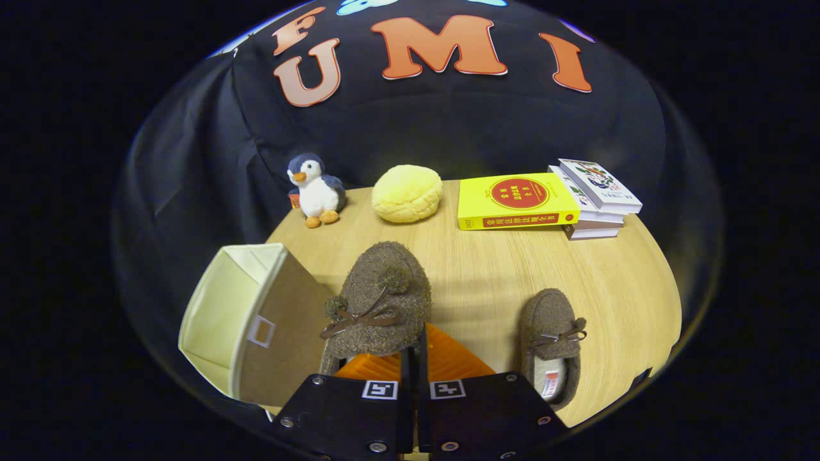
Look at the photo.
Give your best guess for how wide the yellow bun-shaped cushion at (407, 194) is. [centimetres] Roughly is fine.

About 16 centimetres.

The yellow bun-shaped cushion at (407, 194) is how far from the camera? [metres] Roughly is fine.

About 0.43 metres.

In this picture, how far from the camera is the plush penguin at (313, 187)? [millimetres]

About 504 millimetres.

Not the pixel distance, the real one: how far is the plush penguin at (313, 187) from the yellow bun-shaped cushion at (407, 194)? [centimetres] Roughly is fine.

About 27 centimetres.

